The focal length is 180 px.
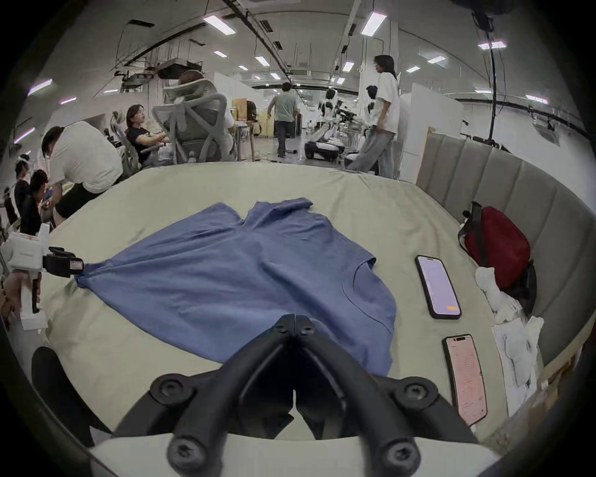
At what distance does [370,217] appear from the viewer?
47.7 centimetres

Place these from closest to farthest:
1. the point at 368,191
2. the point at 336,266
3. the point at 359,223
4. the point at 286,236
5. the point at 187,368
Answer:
the point at 187,368 < the point at 336,266 < the point at 286,236 < the point at 359,223 < the point at 368,191

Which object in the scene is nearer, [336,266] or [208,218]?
[336,266]

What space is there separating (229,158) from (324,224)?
110.7 cm

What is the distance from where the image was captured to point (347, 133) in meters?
3.068

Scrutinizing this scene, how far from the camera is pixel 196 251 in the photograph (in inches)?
12.04

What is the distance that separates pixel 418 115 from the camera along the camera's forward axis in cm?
184.6

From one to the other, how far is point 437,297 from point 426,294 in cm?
2.5

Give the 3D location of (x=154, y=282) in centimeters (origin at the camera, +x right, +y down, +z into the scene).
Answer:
(-24.9, 7.6, 23.5)

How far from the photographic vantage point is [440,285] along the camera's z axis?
0.879ft

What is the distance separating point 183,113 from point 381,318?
1200mm

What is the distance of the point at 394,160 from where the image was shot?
263.8cm

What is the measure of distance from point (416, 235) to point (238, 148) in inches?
55.15

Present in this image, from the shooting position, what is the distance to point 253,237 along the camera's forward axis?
35.1 centimetres

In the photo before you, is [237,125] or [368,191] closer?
[368,191]

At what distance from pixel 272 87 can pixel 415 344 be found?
8.354 meters

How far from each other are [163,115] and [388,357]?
4.626ft

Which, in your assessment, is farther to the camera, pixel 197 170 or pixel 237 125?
pixel 237 125

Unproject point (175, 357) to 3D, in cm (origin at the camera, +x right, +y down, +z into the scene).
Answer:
(-15.4, 15.0, 15.3)

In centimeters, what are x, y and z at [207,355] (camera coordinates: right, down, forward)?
(-11.0, 14.2, 16.5)

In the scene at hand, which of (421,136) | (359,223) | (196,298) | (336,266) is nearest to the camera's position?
(196,298)

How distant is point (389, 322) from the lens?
0.693 ft

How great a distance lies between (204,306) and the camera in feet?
0.721
